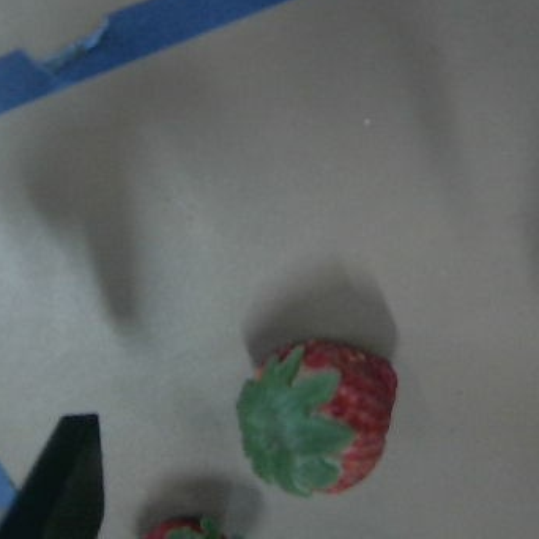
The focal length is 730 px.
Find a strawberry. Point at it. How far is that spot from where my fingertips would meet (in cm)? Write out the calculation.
Where the fingertips would meet: pixel (320, 426), depth: about 16.0 cm
Strawberry: pixel (315, 405), depth: about 14.7 cm
Forward = object depth - fingertip depth = 14.7 - 16.0 = -1.3 cm
Right of the fingertips: about -0.2 cm
Down from the fingertips: about -0.9 cm
Total distance = sqrt(forward^2 + right^2 + down^2) = sqrt((-1.3)^2 + (-0.2)^2 + (-0.9)^2) = 1.6 cm
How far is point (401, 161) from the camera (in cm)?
15.5
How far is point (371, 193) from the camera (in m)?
0.157
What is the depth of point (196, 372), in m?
0.169
